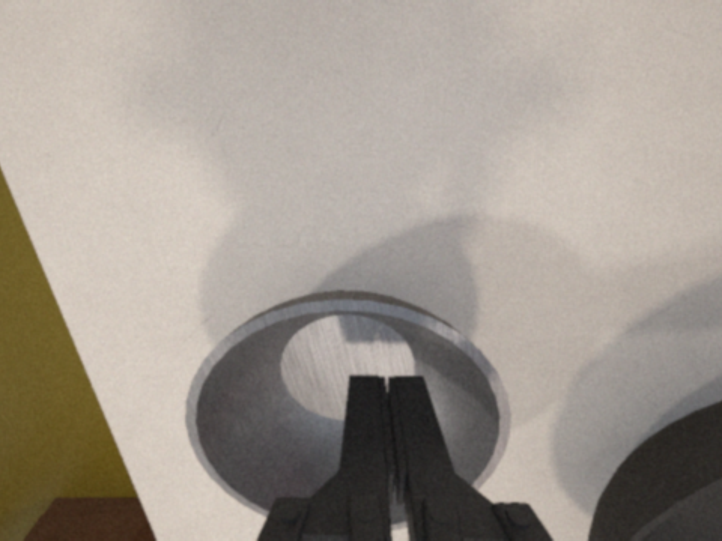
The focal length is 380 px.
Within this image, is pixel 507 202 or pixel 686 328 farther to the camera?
pixel 686 328

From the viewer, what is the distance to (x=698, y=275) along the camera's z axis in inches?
4.95

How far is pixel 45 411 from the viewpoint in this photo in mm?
1195

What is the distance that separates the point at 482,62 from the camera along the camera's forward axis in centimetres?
9.8

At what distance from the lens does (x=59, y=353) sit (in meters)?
1.097

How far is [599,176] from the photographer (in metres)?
0.111

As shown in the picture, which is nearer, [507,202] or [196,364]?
[507,202]

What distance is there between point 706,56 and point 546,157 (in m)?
0.041

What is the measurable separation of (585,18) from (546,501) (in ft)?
0.603

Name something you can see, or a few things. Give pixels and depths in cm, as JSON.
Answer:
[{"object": "bowl", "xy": [300, 394], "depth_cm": 13.9}]

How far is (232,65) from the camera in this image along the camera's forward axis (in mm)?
96

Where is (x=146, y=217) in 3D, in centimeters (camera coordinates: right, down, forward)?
(-6.6, -1.6, 11.2)

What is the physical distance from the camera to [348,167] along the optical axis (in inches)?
4.24

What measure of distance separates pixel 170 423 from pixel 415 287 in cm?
11.3

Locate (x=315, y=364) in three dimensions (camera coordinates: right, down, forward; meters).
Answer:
(-0.017, 0.033, 0.133)

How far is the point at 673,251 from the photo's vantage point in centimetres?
12.2

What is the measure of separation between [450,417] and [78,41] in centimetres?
15.2
